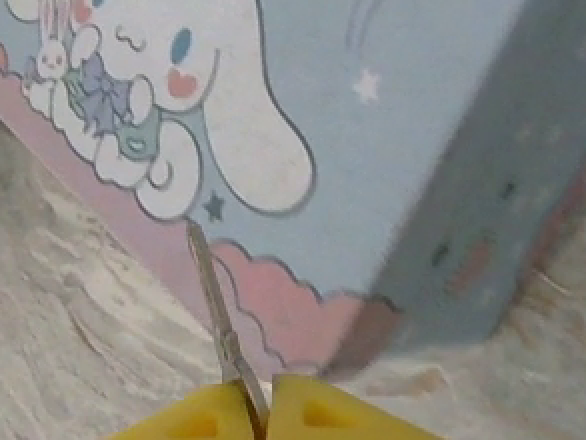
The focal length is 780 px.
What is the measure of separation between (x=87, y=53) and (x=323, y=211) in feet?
0.269

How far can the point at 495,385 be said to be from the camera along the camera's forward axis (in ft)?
0.655

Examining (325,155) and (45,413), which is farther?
(45,413)

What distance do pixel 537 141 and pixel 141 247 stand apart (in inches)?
3.34

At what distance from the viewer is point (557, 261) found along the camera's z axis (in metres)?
0.191

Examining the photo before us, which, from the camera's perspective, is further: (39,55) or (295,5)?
(39,55)

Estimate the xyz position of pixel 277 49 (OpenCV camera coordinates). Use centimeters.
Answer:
(-0.3, -3.3, 14.9)

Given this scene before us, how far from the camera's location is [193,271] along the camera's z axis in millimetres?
160

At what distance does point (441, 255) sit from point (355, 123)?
31mm

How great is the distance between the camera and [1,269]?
0.335 m

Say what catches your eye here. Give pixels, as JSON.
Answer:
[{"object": "thin silvery key", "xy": [215, 299]}]

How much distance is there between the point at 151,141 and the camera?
170mm

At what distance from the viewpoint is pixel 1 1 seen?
0.212 meters

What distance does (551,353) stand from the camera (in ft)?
0.628

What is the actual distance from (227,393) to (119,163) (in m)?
0.098

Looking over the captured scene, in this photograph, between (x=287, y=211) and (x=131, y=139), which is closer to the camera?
(x=287, y=211)

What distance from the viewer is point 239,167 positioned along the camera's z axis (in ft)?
0.506

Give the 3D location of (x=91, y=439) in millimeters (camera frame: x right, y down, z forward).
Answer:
(-74, 80, 292)
